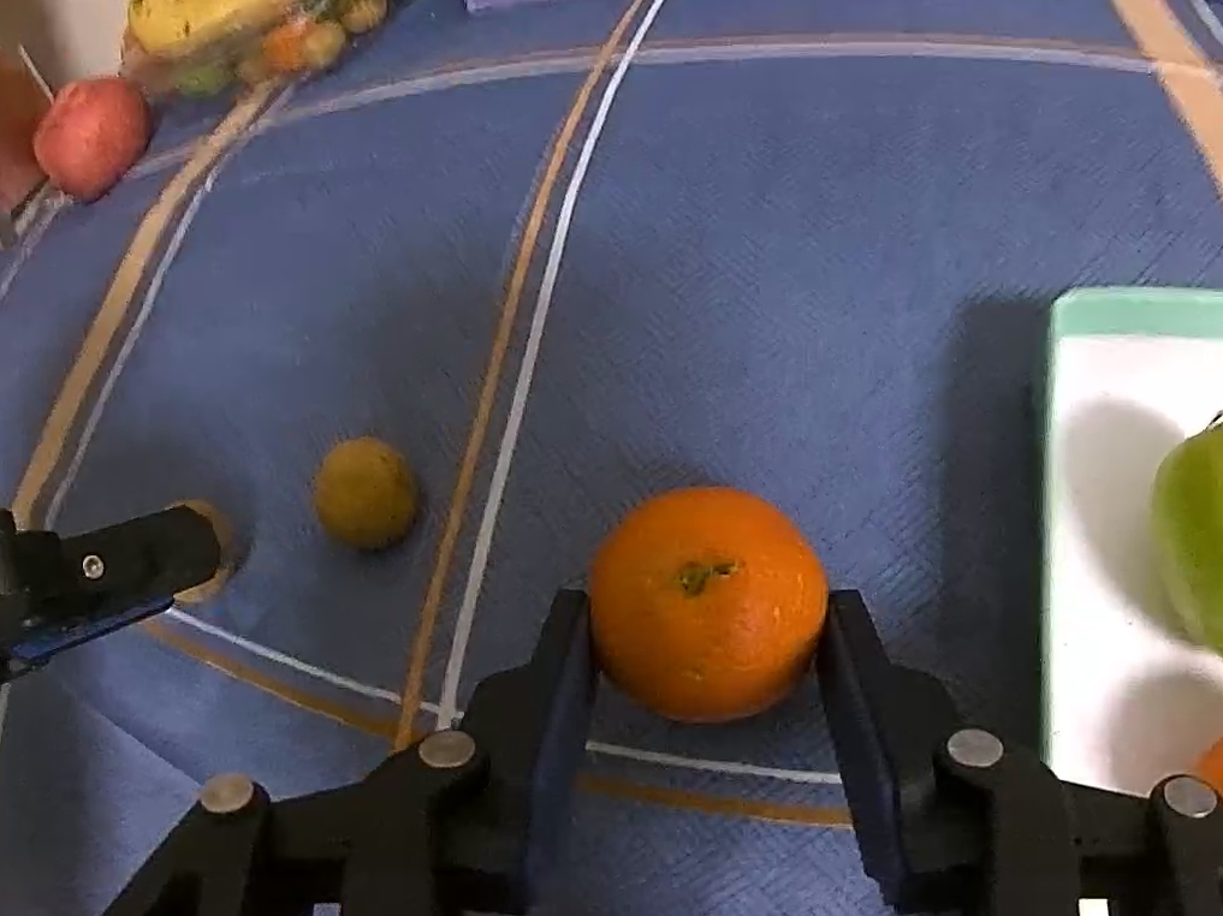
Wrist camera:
the orange partly hidden at (706, 586) width estimate - 0.036 meters
d(the orange partly hidden at (706, 586), the red apple at (91, 136)) - 0.446 meters
camera range to the orange partly hidden at (706, 586) - 0.104 meters
